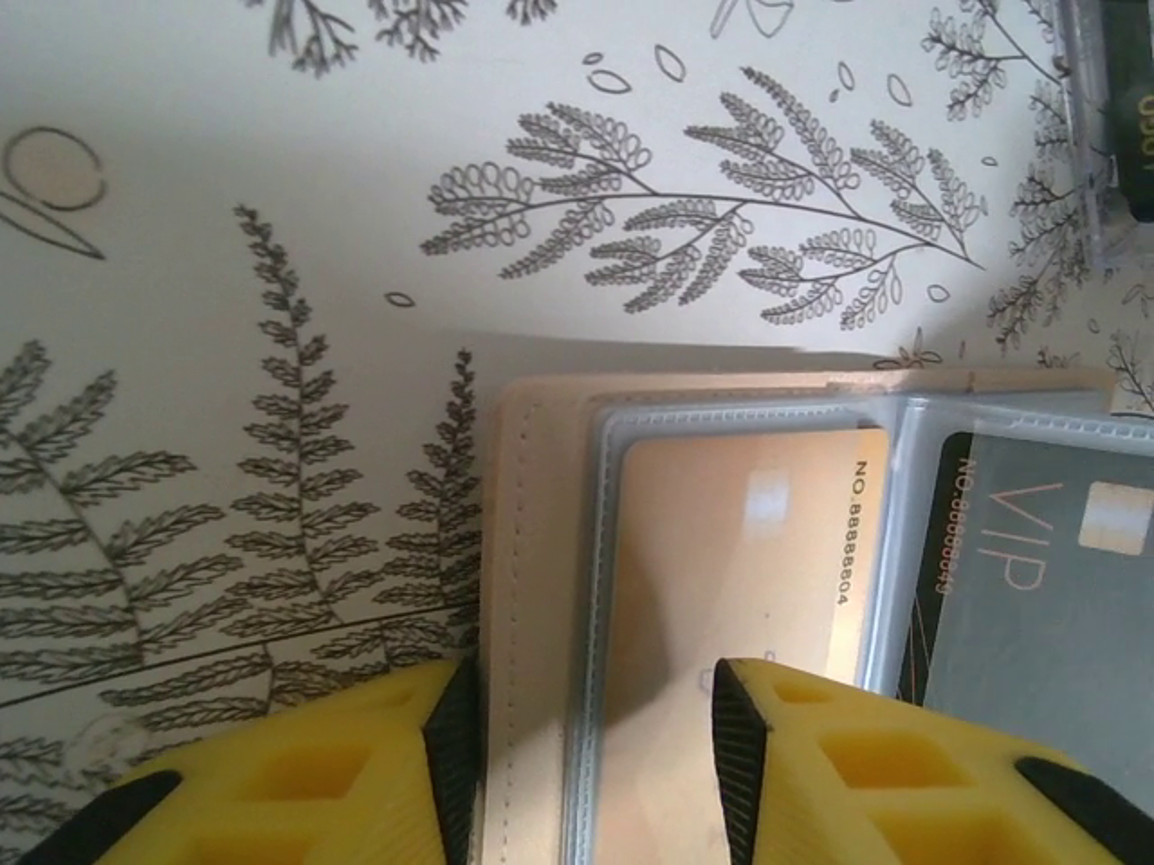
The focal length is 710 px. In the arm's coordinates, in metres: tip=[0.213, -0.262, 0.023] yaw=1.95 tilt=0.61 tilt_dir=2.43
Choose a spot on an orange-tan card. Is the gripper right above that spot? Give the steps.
Orange-tan card: pixel (740, 597)
Where the gripper would land: (592, 687)
Error right in the picture ≈ 0.025 m
Error up in the picture ≈ 0.007 m
Picture right, in the arm's axes = (cos(yaw), sin(yaw)) = (cos(1.95), sin(1.95)) = (-0.370, 0.929)
Picture up, in the arm's axes = (-sin(yaw), cos(yaw)) = (-0.929, -0.370)
Move = error right * picture right + error up * picture up = 0.025 * (-0.370, 0.929) + 0.007 * (-0.929, -0.370) = (-0.016, 0.021) m
New position = tip + move = (0.213, -0.262) + (-0.016, 0.021) = (0.197, -0.241) m
Distance to move = sqrt((-0.016)^2 + 0.021^2) = 0.026 m
Lined up (within 0.02 m)? 0.026 >= 0.02, so no
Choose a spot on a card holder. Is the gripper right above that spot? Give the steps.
Card holder: pixel (532, 597)
Where the gripper would land: (592, 687)
Error right in the picture ≈ -0.008 m
Error up in the picture ≈ 0.015 m
Picture right, in the arm's axes = (cos(yaw), sin(yaw)) = (cos(1.95), sin(1.95)) = (-0.370, 0.929)
Picture up, in the arm's axes = (-sin(yaw), cos(yaw)) = (-0.929, -0.370)
Move = error right * picture right + error up * picture up = -0.008 * (-0.370, 0.929) + 0.015 * (-0.929, -0.370) = (-0.011, -0.013) m
New position = tip + move = (0.213, -0.262) + (-0.011, -0.013) = (0.202, -0.275) m
Distance to move = sqrt((-0.011)^2 + (-0.013)^2) = 0.017 m
Lined up (within 0.02 m)? 0.017 < 0.02, so yes
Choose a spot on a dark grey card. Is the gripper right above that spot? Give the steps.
Dark grey card: pixel (1055, 597)
Where the gripper would land: (592, 687)
Error right in the picture ≈ 0.071 m
Error up in the picture ≈ 0.004 m
Picture right, in the arm's axes = (cos(yaw), sin(yaw)) = (cos(1.95), sin(1.95)) = (-0.370, 0.929)
Picture up, in the arm's axes = (-sin(yaw), cos(yaw)) = (-0.929, -0.370)
Move = error right * picture right + error up * picture up = 0.071 * (-0.370, 0.929) + 0.004 * (-0.929, -0.370) = (-0.030, 0.064) m
New position = tip + move = (0.213, -0.262) + (-0.030, 0.064) = (0.183, -0.198) m
Distance to move = sqrt((-0.030)^2 + 0.064^2) = 0.071 m
Lined up (within 0.02 m)? 0.071 >= 0.02, so no
